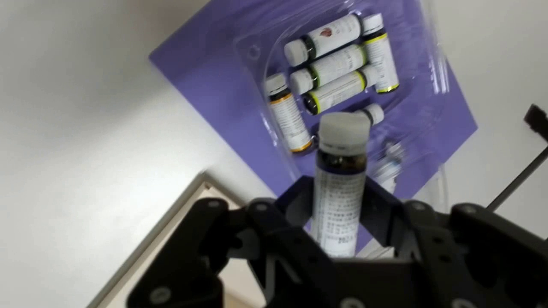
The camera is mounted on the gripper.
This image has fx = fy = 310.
Question: Estimate how far from the lens the dark strap seen at (520,175) is. A rough figure will do. Write numbers in words.
Answer: five hundred nine millimetres

Question: Estimate how far from the lens the container seen at (437,72) is. A rough figure will do. Write numbers in words.
Answer: three hundred eighty-nine millimetres

Question: Estimate how far from the lens the spot at pixel (144,44) is. A rough figure will do. Write numbers in words.
Answer: two hundred seventy millimetres

Question: Estimate how far from the lens the spot at pixel (192,90) is. A rough figure will do. Write numbers in words.
Answer: two hundred ninety-three millimetres

Question: Estimate how far from the lens the spot at pixel (192,57) is. A rough figure will do. Write numbers in words.
Answer: two hundred eighty-six millimetres

Question: Estimate how far from the lens the spot at pixel (343,263) is. A rough figure will do. Write numbers in words.
Answer: ninety millimetres

Question: If I'm looking through this camera, how far away is the bottle seen at (342,170)? A rough figure will do. Write numbers in words.
Answer: one hundred forty-four millimetres

